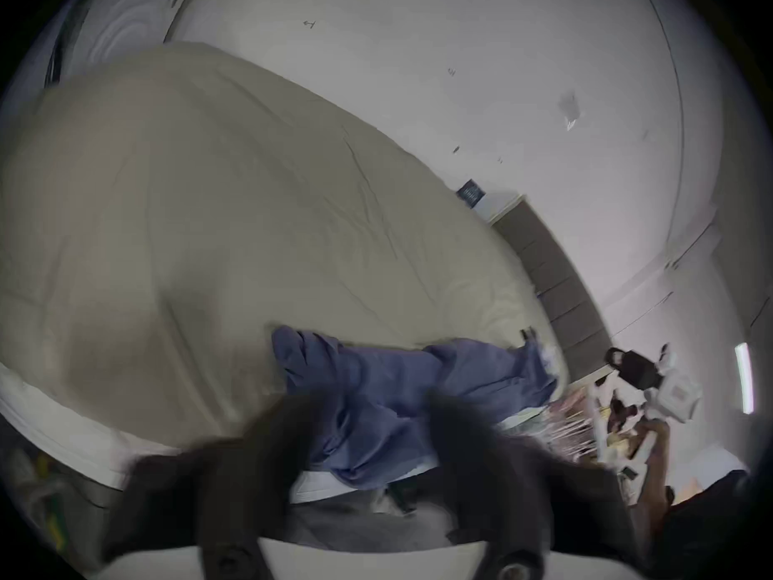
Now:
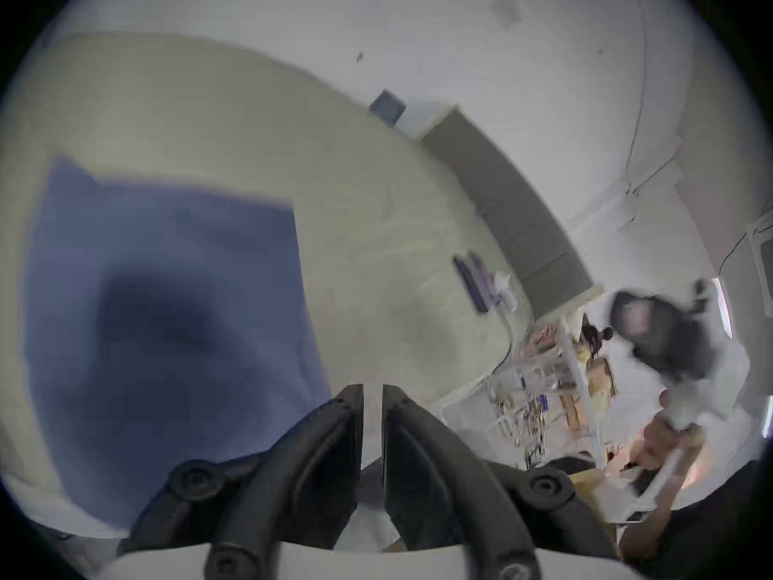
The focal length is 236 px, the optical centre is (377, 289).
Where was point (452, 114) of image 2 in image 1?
[520, 204]
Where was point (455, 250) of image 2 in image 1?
[521, 325]
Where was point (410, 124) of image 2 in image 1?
[484, 208]
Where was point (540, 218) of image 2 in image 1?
[582, 301]
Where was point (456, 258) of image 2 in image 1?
[521, 332]
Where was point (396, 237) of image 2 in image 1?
[497, 316]
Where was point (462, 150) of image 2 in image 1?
[526, 237]
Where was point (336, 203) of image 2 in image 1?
[473, 293]
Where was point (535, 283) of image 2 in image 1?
[573, 354]
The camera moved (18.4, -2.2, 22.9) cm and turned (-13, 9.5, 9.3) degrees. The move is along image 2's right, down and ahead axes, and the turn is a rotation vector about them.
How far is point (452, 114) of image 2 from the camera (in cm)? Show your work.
In image 1: (520, 204)
Lens distortion: too large to triangulate
Estimated depth ≈ 104.3 cm
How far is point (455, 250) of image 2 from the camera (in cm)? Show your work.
In image 1: (521, 325)
Lens distortion: too large to triangulate
Estimated depth ≈ 57.4 cm
